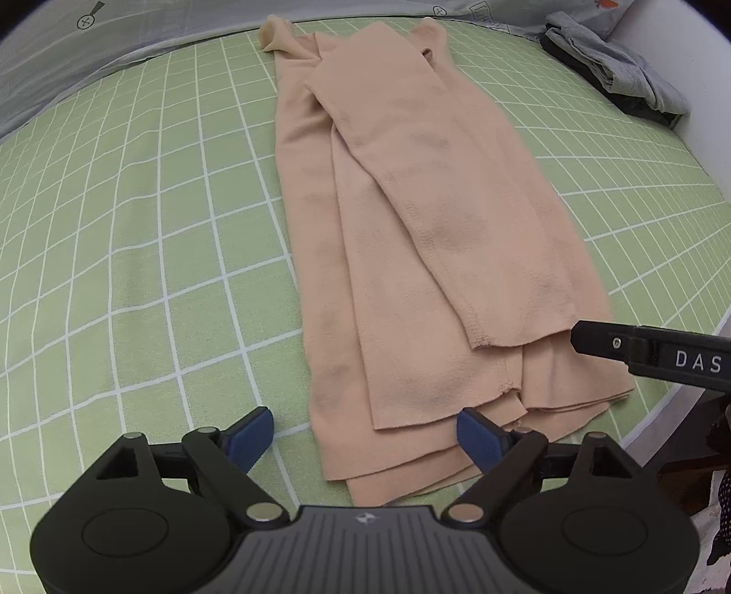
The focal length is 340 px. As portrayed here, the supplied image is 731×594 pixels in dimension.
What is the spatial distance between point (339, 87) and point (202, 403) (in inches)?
9.59

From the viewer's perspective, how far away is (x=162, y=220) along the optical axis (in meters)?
0.191

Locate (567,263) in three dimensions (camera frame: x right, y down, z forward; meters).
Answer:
(0.142, -0.049, 0.206)

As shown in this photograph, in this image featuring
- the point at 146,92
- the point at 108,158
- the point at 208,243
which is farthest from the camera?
the point at 146,92

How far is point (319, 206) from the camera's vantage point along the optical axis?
0.183m

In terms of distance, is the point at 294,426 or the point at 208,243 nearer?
the point at 294,426

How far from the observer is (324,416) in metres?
0.148

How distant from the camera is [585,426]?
0.170m

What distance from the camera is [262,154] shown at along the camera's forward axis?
21.9 cm

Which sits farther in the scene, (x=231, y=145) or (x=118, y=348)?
(x=231, y=145)

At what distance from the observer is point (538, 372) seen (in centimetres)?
16.8

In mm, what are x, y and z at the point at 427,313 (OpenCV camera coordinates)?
(31, -10, 168)

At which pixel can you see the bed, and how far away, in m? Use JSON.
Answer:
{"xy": [137, 220], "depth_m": 0.189}

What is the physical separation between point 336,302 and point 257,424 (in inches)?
2.78

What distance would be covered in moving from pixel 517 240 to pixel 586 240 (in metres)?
0.095

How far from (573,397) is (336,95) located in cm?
26.4

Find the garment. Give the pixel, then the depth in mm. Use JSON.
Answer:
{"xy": [411, 256], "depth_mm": 180}

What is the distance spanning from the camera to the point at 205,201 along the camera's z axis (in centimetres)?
19.9

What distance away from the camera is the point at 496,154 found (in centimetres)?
22.7
